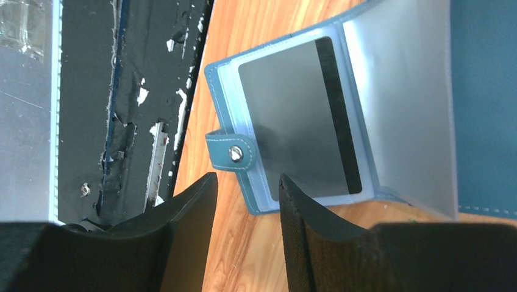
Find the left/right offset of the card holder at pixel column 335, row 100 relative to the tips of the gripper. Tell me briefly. It comes to 4.7 cm right.
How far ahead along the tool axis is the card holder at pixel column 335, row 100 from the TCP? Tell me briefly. 2.4 cm.
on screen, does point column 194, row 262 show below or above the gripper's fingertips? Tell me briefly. In the camera image, point column 194, row 262 is below the gripper's fingertips.
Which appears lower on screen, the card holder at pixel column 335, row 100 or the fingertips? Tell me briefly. The fingertips are lower in the picture.
